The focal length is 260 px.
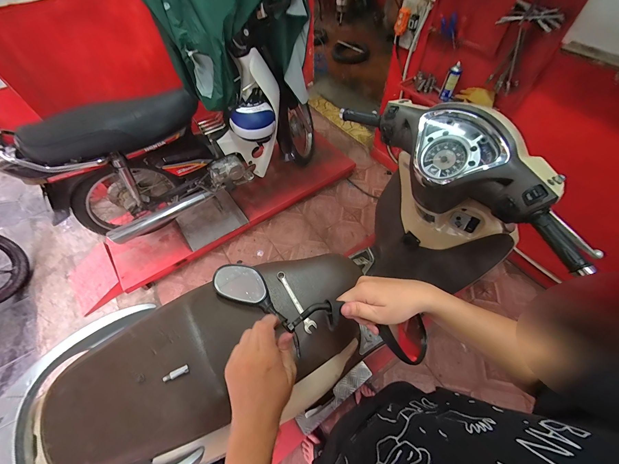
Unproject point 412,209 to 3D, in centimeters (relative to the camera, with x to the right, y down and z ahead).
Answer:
(32.6, -7.1, 83.4)

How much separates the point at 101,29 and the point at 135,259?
145.7 cm

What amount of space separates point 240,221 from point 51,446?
1.415 meters

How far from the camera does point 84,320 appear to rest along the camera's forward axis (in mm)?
1566

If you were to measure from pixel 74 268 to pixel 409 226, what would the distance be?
79.39 inches

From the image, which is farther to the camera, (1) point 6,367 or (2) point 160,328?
(1) point 6,367

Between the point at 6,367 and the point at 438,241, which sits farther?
the point at 6,367

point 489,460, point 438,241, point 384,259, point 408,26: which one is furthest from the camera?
point 408,26

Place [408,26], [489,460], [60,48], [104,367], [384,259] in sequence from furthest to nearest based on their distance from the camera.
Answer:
[60,48], [408,26], [384,259], [104,367], [489,460]

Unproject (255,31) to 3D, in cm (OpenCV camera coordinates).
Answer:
(-24.6, -91.3, 120.7)

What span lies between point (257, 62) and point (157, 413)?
1405mm

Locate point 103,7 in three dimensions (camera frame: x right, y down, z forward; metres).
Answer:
(-1.234, -1.349, 1.588)

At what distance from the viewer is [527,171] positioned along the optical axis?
1.674 ft

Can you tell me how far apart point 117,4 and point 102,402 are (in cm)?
216.2

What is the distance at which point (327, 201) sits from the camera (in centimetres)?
197.9

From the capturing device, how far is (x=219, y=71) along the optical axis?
4.165 ft

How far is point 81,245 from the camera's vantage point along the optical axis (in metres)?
1.821

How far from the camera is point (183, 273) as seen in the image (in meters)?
1.681

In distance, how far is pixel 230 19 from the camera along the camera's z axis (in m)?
1.121

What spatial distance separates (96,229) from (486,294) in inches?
87.23

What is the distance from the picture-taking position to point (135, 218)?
1.508 metres

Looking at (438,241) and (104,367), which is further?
(438,241)

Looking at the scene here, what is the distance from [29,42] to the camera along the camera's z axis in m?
1.518
